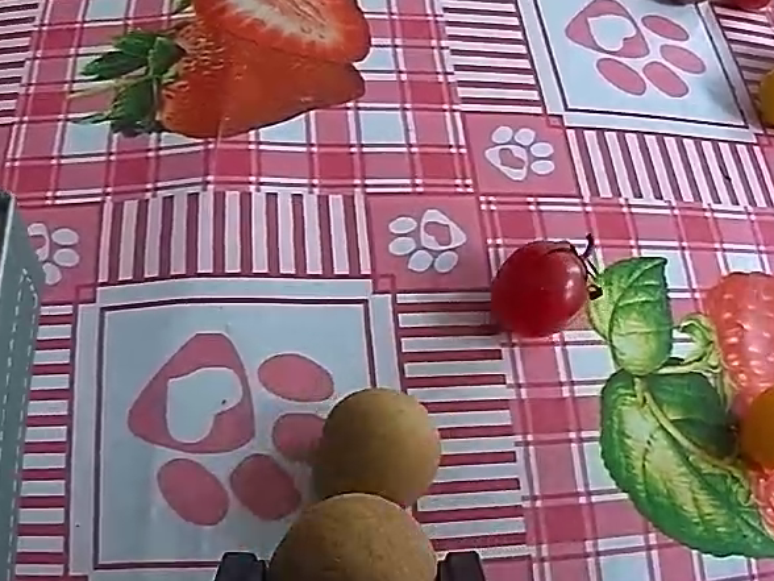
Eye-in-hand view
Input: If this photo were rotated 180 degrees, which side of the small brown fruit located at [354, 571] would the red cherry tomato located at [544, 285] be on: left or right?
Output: left
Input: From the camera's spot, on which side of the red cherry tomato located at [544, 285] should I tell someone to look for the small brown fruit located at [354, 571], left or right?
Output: left
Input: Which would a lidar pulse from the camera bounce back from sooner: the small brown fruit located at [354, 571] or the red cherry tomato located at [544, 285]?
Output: the small brown fruit
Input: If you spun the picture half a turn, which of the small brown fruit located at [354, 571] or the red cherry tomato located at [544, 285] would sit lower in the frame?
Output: the red cherry tomato
